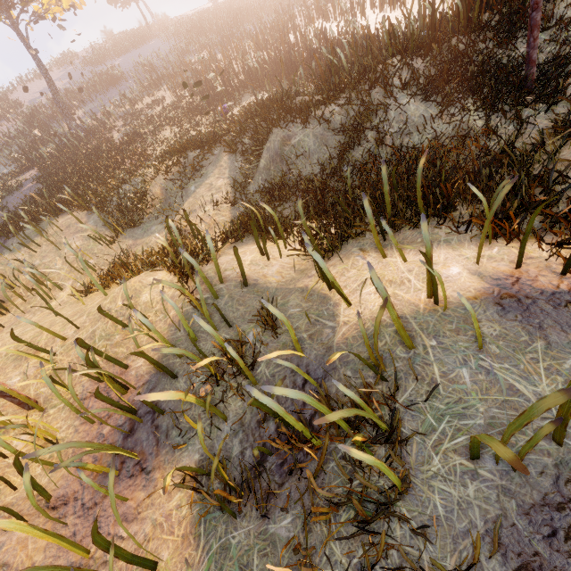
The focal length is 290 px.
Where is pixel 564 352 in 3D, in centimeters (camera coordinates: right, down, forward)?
(215, 52, 220)

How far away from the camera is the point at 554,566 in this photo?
150cm

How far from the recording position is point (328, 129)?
23.7ft

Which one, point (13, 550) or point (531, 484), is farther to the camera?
point (13, 550)

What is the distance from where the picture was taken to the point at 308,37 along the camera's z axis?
44.9 feet

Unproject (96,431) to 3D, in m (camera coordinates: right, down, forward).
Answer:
(-2.40, 1.85, 3.63)

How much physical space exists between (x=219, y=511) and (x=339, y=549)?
1.14 metres

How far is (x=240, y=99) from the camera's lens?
1406 cm

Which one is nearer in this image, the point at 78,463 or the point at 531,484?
the point at 531,484

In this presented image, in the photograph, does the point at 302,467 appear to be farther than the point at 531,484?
Yes

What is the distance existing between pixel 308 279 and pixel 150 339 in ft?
8.79

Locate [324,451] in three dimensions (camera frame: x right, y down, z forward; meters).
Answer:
(0.30, 1.28, 2.21)

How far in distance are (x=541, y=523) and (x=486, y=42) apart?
8.56m

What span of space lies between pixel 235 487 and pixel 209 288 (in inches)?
110

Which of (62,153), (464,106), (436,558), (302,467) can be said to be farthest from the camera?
(62,153)

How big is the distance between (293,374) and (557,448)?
2.15 metres

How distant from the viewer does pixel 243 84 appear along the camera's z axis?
14.7 meters

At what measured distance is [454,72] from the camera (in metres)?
6.37

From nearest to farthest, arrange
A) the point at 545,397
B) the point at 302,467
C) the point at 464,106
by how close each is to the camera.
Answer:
the point at 545,397, the point at 302,467, the point at 464,106

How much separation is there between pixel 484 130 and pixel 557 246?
3.38 metres

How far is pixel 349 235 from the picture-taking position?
15.4 feet

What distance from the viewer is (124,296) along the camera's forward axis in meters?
5.24

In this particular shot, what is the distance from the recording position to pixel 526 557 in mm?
1557
